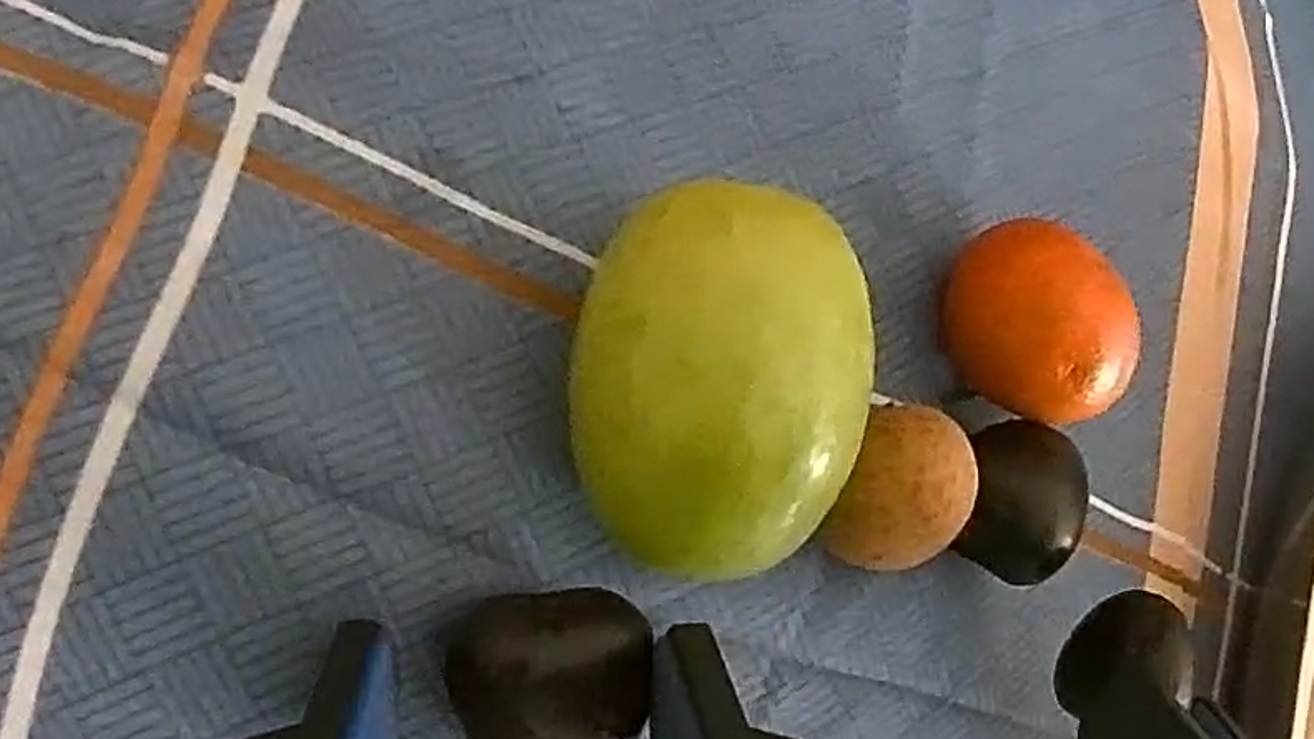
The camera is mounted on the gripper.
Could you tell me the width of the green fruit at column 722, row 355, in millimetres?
37 mm
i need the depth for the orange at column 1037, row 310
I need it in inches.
5.8 in
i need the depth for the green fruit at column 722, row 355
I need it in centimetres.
11.5 cm
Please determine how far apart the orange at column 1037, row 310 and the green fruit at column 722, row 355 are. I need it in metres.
0.068 m
